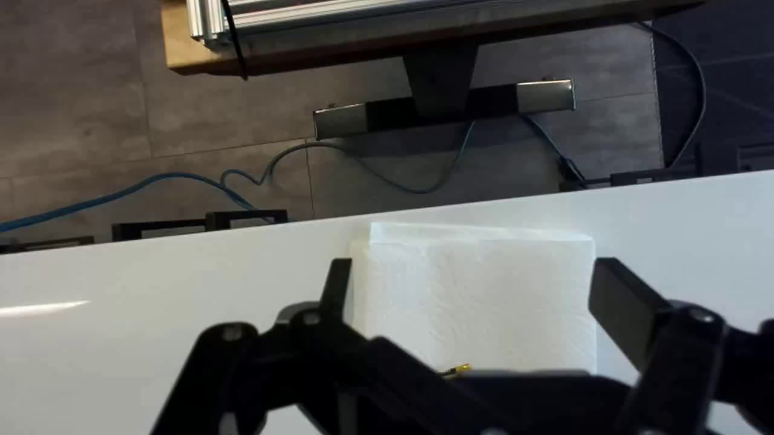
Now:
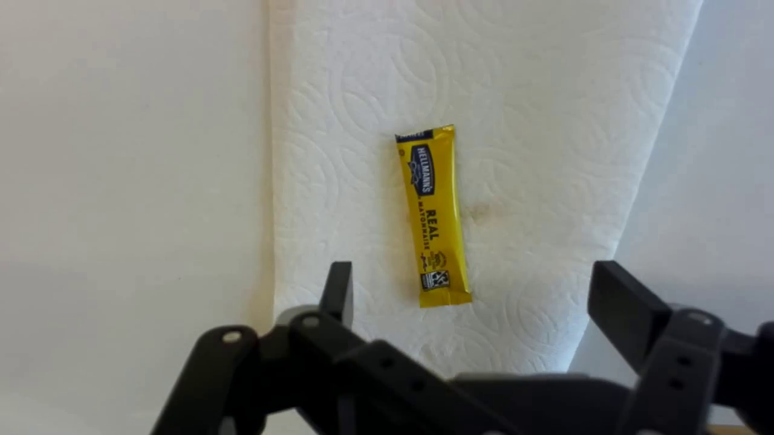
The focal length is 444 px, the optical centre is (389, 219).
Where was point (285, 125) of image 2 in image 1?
hidden
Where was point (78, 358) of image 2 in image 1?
out of view
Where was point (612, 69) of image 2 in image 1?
[558, 328]
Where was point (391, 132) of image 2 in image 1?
hidden
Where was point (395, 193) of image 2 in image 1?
hidden
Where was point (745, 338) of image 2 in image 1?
on the gripper
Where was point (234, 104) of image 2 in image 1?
hidden
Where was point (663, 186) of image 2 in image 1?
hidden
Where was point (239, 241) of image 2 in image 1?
out of view
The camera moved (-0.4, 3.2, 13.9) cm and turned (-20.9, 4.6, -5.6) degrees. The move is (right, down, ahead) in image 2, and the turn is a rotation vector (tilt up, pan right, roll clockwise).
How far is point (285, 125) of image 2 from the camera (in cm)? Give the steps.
Match in image 1: hidden, so can't triangulate
Estimated depth ≈ 22.2 cm
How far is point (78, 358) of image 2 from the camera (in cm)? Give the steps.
Match in image 1: out of view, so can't triangulate
Estimated depth ≈ 29.6 cm
